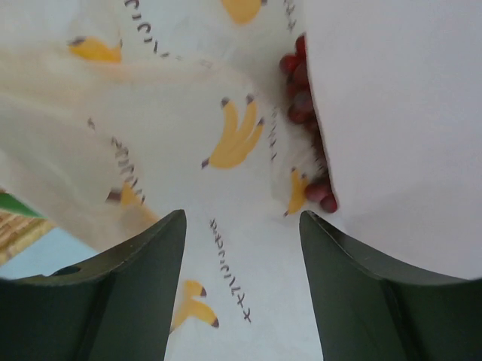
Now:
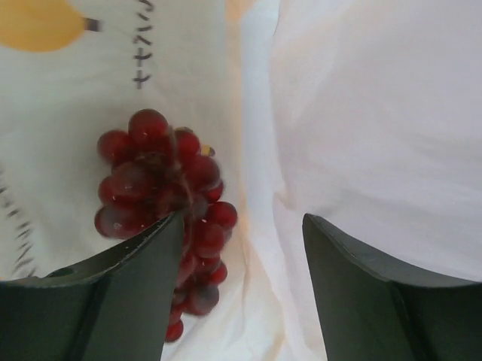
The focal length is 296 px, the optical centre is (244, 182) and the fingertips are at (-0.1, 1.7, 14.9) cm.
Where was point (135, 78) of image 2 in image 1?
[288, 25]
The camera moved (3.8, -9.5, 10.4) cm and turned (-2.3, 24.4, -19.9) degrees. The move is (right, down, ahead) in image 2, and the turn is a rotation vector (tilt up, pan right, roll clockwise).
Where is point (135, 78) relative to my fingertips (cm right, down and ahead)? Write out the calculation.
Same point in image 1: (288, 25)
Lens distortion: small
With the camera's turn undone = (288, 25) rotated by (2.3, -24.4, 19.9) degrees = (217, 14)
Parallax in x = 217 − 135 = 82 px
Pixels from centre = 217 − 244 = -27 px
Depth = (focal length × move right − pixels from centre × move ahead) ÷ parallax = (296 × 3.8 − (-27) × 10.4) ÷ 82 = (1124.8 − (-280.8)) ÷ 82 = 1405.6 ÷ 82 = 17.1 cm
Right of the camera = (x − centre x) × depth ÷ focal length = (135 − 244) × 17.1 ÷ 296 = -6.3 cm
Down from the camera = (y − centre y) × depth ÷ focal length = (78 − 182) × 17.1 ÷ 296 = -6.0 cm
From the fingertips = (right, down, depth) − fingertips = (-6.3, -6.0, 17.1) − (-0.1, 1.7, 14.9) = (-6.2, -7.7, 2.2) cm
Is that point where the fingertips would close? no
